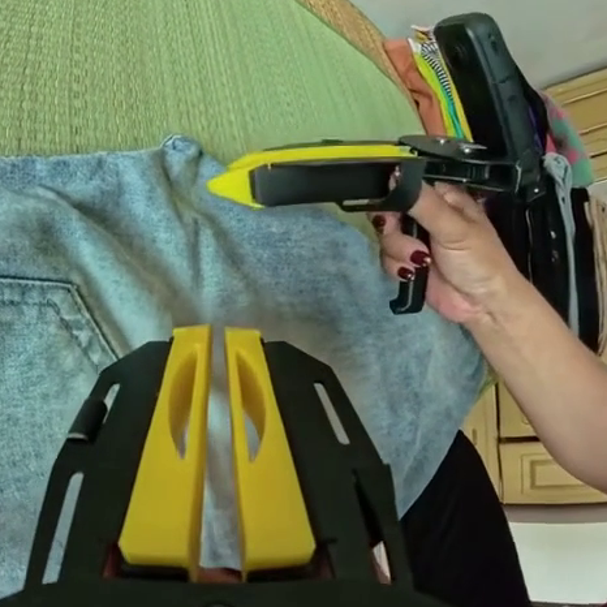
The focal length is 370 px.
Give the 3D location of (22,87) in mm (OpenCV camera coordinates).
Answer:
(-262, -231, 262)

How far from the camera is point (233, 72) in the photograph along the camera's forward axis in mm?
536

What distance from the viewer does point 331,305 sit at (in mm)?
541

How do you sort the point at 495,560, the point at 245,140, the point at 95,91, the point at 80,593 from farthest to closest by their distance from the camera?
the point at 495,560 > the point at 245,140 > the point at 95,91 > the point at 80,593

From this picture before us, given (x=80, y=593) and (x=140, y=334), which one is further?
(x=140, y=334)

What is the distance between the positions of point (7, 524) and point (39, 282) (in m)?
0.185

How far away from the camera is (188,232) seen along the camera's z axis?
14.22 inches

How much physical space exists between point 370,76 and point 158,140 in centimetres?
100.1

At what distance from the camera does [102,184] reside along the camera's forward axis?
10.94 inches

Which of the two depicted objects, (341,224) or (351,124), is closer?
(341,224)

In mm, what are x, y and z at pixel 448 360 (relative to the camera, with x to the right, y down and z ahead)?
(366, 131, 888)

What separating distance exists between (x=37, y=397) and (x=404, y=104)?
4.995 ft

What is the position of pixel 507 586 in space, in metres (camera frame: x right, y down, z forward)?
(0.546, 0.648, 0.666)

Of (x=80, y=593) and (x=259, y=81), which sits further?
(x=259, y=81)

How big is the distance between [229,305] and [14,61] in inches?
14.18

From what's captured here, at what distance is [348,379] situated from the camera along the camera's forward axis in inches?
21.01

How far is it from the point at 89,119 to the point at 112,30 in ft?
0.595

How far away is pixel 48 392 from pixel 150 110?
0.344 meters

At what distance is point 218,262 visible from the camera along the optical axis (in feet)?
1.275

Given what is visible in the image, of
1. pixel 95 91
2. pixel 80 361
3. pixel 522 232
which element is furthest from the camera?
pixel 522 232

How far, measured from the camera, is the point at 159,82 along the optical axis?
0.408 metres

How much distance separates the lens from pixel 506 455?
244.5cm

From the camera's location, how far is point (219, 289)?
0.384 metres
